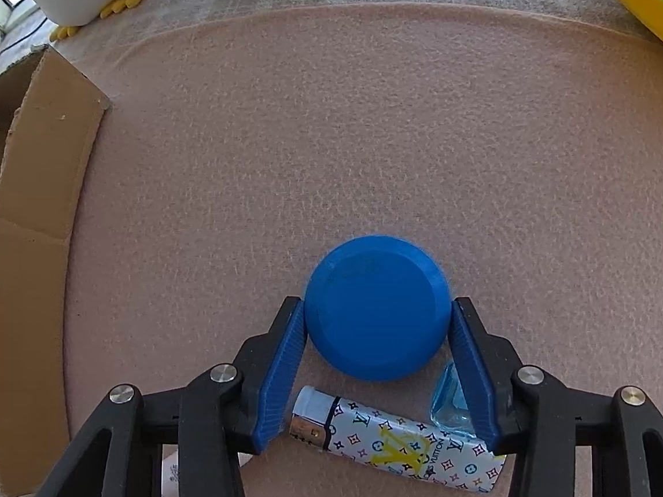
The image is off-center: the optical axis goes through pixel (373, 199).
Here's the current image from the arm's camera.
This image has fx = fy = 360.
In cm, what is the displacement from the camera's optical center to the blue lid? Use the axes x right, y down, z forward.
(0.0, 2.7, 11.2)
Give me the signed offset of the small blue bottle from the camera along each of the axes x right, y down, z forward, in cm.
(2.6, 7.0, 11.1)
